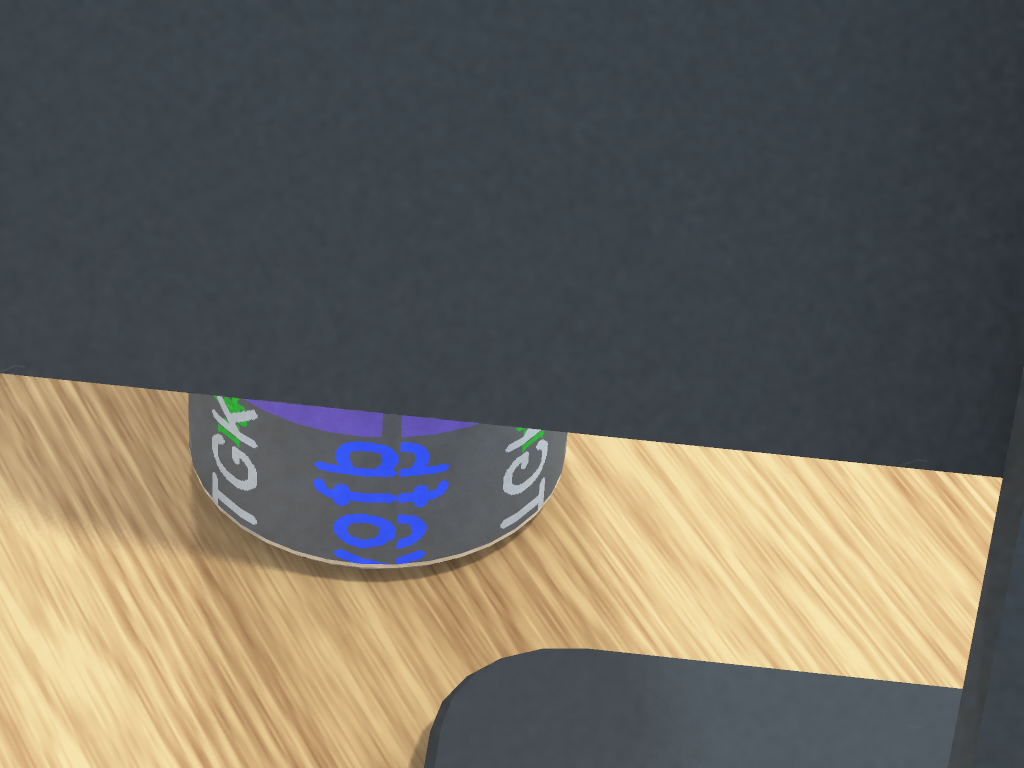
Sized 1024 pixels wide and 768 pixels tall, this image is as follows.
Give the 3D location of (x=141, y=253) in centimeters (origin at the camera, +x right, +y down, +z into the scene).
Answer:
(-5.0, -1.8, 45.4)

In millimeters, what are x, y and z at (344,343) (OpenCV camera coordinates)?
(-23, -6, 461)

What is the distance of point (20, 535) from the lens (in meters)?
0.642

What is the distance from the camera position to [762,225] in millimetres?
441

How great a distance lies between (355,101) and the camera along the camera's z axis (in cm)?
43.5

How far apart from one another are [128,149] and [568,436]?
0.241 metres

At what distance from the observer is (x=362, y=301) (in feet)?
1.495

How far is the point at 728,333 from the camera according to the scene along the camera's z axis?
0.453 m

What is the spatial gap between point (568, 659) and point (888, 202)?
0.627 feet

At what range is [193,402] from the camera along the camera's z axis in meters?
0.642

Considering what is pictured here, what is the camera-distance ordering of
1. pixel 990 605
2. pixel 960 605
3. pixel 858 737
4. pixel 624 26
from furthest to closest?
pixel 960 605 > pixel 858 737 > pixel 990 605 > pixel 624 26

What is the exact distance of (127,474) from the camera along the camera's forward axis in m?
0.657

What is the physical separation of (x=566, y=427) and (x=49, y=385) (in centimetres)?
23.4

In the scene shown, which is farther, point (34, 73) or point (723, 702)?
point (723, 702)

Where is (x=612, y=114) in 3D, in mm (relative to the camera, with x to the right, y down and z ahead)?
(13, -35, 432)

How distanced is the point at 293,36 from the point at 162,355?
0.057 metres

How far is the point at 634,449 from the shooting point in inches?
26.42

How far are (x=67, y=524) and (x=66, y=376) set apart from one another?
0.179 meters

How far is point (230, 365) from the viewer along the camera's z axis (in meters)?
0.465

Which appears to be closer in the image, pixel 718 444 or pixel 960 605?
pixel 718 444

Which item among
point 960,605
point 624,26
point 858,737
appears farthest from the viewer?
point 960,605

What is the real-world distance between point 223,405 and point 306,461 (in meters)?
0.020
